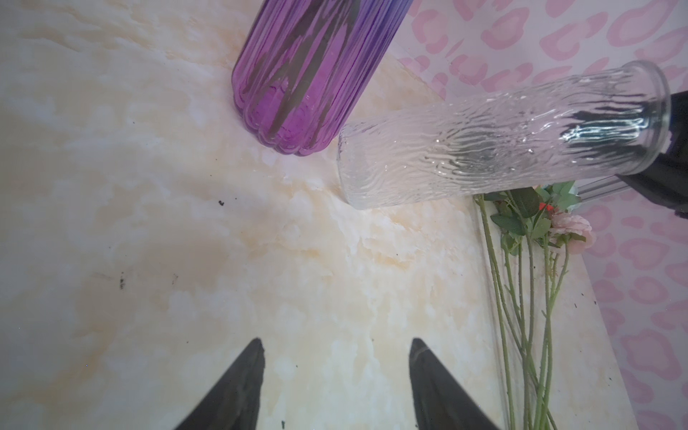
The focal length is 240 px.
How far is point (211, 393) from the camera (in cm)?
6.7
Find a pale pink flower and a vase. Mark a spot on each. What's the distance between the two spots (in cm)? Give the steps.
Pale pink flower: pixel (567, 223), depth: about 46.1 cm
Vase: pixel (316, 45), depth: about 15.6 cm
Gap in the image plane: about 47.3 cm
Depth gap = 46.1 - 15.6 = 30.5 cm
Straight-line distance = sqrt(gap in the image plane^2 + depth gap^2) = sqrt(47.3^2 + 30.5^2) = 56.3 cm
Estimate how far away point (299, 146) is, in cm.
22.4
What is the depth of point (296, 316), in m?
0.192
